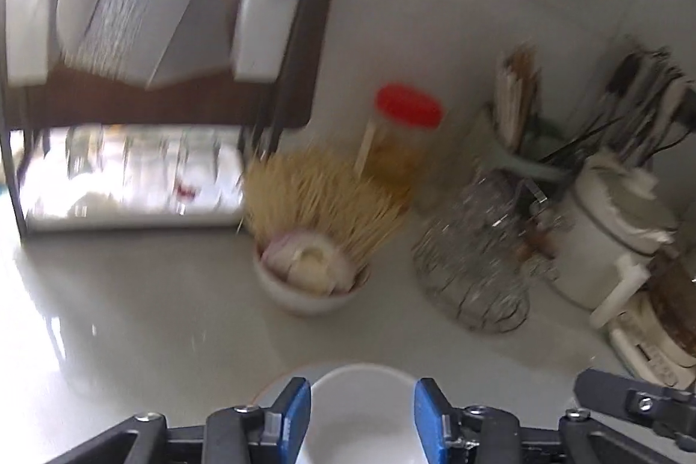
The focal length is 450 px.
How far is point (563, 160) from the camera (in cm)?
65.9
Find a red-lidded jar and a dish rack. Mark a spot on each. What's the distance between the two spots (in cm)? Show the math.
Red-lidded jar: at (401, 135), depth: about 55.6 cm
Dish rack: at (142, 69), depth: about 34.8 cm
Difference across the image: about 25.3 cm
Depth difference = 55.6 - 34.8 = 20.8 cm
Distance = sqrt(difference across the image^2 + depth difference^2) = sqrt(25.3^2 + 20.8^2) = 32.8 cm
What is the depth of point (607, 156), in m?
0.652
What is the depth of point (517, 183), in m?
0.554
